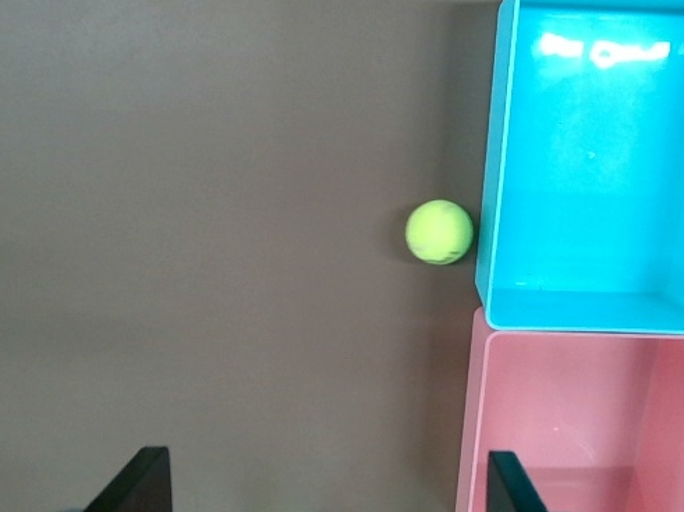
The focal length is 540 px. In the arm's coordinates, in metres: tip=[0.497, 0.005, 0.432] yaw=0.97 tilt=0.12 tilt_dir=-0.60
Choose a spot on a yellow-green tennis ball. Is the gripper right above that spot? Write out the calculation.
Yellow-green tennis ball: at (439, 226)
Spot straight below the gripper: (355, 230)
Offset right in the picture ~ 0.084 m
Offset up in the picture ~ 0.012 m
Picture right, in the arm's axes = (cos(yaw), sin(yaw)) = (cos(0.97), sin(0.97)) = (0.565, 0.825)
Picture up, in the arm's axes = (-sin(yaw), cos(yaw)) = (-0.825, 0.565)
Move = offset right * picture right + offset up * picture up = 0.084 * (0.565, 0.825) + 0.012 * (-0.825, 0.565) = (0.038, 0.076) m
Goal = tip + move = (0.497, 0.005) + (0.038, 0.076) = (0.535, 0.081) m
Distance to move = sqrt(0.038**2 + 0.076**2) = 0.085 m
Lined up (within 0.02 m)? 0.085 >= 0.02, so no
